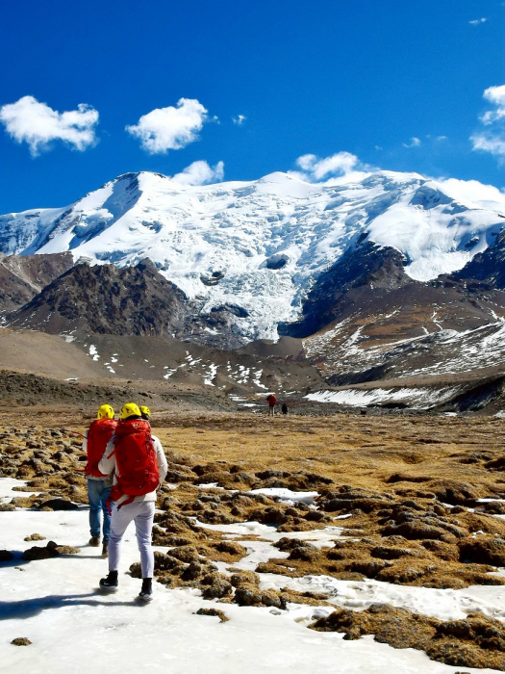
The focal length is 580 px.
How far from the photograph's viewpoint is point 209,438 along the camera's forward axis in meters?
44.4

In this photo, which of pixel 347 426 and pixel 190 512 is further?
pixel 347 426

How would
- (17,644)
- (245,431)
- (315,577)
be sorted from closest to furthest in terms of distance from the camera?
(17,644), (315,577), (245,431)

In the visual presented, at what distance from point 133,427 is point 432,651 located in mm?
5820

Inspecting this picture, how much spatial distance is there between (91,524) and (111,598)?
3.41m

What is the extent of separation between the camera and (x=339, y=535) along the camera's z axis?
14.2 metres

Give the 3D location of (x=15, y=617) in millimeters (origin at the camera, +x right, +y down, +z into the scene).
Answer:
(-3295, 3904, 8039)

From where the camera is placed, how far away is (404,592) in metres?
9.77

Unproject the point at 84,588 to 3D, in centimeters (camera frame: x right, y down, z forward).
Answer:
(-273, 408, 937)

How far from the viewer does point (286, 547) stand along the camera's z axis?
42.2ft

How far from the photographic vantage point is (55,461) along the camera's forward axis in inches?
920

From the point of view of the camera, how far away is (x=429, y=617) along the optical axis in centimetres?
873

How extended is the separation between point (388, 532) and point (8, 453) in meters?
17.8

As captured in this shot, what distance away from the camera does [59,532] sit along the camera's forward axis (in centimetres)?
1274

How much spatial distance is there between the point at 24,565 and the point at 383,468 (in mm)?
19820

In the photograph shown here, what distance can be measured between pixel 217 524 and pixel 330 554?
166 inches

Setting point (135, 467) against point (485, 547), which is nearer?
point (135, 467)

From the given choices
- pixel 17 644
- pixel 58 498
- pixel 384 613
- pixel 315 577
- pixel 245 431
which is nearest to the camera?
pixel 17 644

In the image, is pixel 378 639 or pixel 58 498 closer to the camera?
pixel 378 639

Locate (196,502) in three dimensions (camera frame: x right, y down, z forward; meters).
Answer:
(-1.62, 4.80, 16.81)

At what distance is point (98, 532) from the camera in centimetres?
1233

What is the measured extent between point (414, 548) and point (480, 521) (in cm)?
335

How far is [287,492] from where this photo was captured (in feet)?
66.4
